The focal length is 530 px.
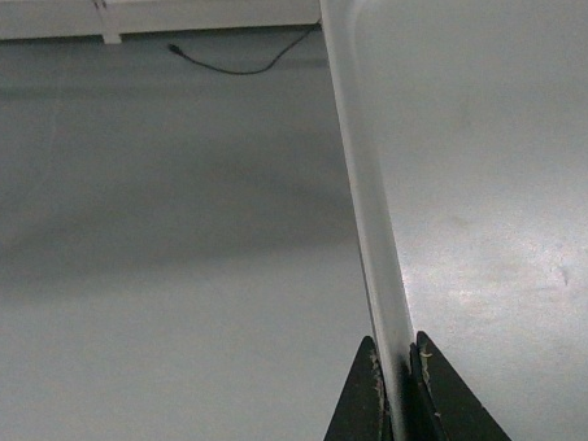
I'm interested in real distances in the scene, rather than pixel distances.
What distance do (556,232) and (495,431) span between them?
0.058 metres

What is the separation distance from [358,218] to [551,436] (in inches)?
2.22

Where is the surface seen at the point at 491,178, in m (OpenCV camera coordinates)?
(0.046, -0.010, 0.119)

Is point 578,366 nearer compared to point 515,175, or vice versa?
point 578,366

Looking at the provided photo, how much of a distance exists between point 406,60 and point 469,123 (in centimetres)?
2.5

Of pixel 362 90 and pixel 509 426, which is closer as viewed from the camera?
pixel 509 426

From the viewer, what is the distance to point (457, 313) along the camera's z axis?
0.103 metres

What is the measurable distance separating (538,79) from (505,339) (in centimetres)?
7.3

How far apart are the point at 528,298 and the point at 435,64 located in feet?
0.221

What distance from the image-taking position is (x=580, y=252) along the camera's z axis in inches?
4.23

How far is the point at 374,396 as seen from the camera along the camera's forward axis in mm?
77

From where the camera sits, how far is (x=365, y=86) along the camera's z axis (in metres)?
0.134

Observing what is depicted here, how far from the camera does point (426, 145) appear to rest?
4.87 inches

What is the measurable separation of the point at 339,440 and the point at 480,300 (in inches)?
1.91

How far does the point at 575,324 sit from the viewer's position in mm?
99

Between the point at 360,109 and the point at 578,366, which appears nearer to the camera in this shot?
the point at 578,366

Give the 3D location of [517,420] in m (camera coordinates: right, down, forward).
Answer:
(0.041, 0.037, 0.092)

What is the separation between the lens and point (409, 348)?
0.318ft

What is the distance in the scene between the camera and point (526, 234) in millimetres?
111

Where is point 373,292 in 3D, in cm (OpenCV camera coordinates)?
(1.5, 1.4, 9.8)

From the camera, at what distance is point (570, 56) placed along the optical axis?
5.33 inches
